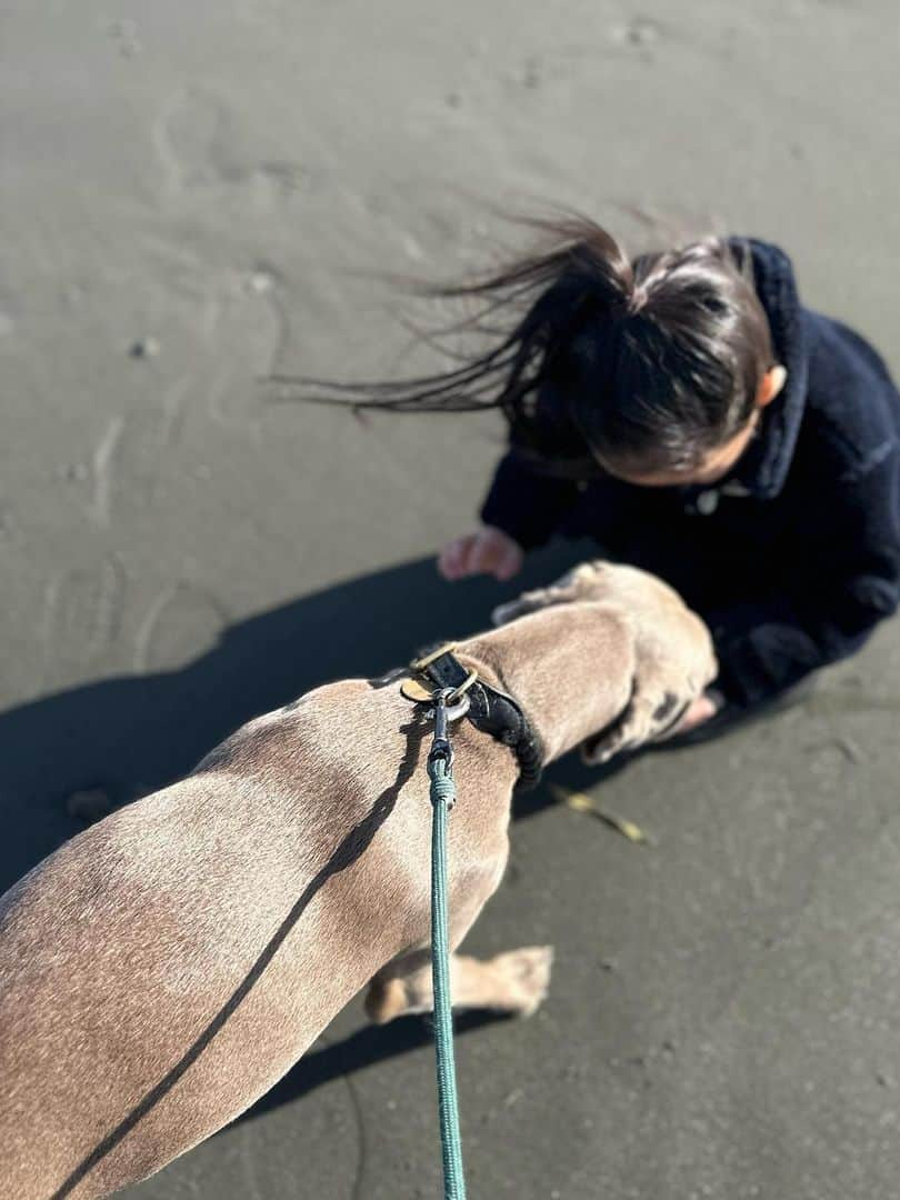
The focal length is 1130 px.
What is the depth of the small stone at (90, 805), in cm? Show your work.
Opposite edges: (66, 805), (114, 805)
Actual size: about 11.3 cm
Size in pixels = 114 - 66 = 48 px
Distance from the camera = focal length * actual size / size in pixels = 1130 * 11.3 / 48 = 266.0 cm
